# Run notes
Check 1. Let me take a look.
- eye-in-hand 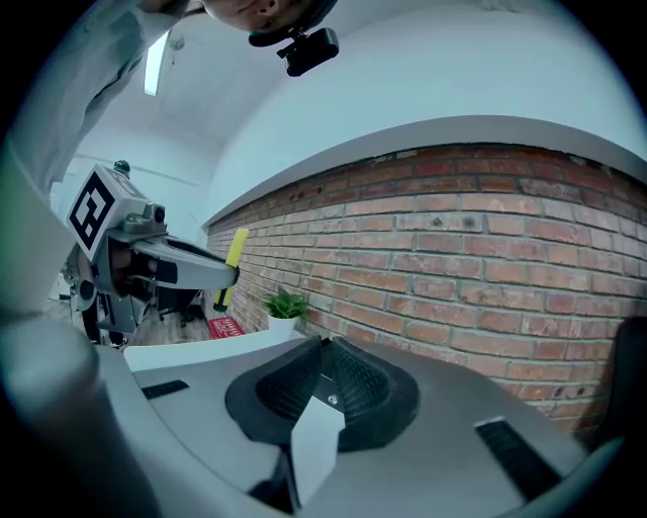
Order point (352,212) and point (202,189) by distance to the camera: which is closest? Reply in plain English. Comparing how far point (352,212) and point (202,189) are from the camera, the nearer is point (352,212).
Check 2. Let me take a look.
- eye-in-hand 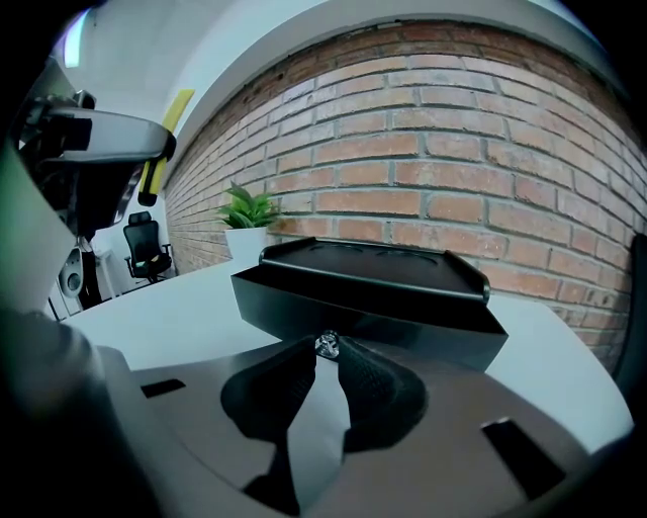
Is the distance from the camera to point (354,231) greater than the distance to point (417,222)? Yes.
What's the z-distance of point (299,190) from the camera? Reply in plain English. Seen from the camera, point (299,190) lies at a depth of 39.2 cm.
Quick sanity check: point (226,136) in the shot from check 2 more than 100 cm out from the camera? No.
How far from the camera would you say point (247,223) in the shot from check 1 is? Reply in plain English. The camera depth at point (247,223) in the shot from check 1 is 115.6 cm.
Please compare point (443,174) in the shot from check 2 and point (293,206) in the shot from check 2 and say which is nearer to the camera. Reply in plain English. For point (443,174) in the shot from check 2 versus point (293,206) in the shot from check 2, closer to the camera is point (443,174) in the shot from check 2.
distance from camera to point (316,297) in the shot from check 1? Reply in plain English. From where the picture was taken, point (316,297) in the shot from check 1 is about 58.9 cm away.
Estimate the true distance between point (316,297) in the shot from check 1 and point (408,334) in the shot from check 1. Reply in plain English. Going straight from point (316,297) in the shot from check 1 to point (408,334) in the shot from check 1 covers 34.9 cm.
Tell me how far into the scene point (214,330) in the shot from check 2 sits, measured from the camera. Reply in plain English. The estimated depth of point (214,330) in the shot from check 2 from the camera is 16.9 cm.
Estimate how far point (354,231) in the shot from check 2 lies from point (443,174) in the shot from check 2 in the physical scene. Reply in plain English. The real-world distance between point (443,174) in the shot from check 2 and point (354,231) in the shot from check 2 is approximately 21.9 cm.
